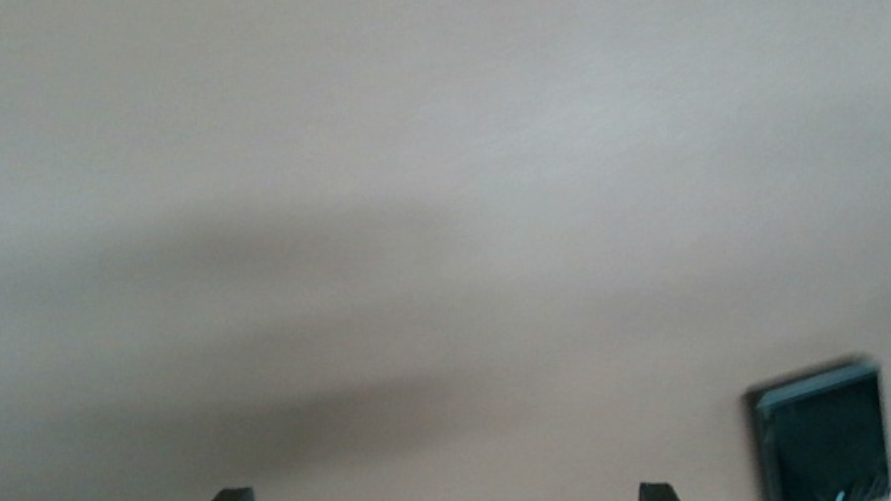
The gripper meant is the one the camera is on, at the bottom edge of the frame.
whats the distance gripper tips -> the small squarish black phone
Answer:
I estimate 26.4 centimeters.
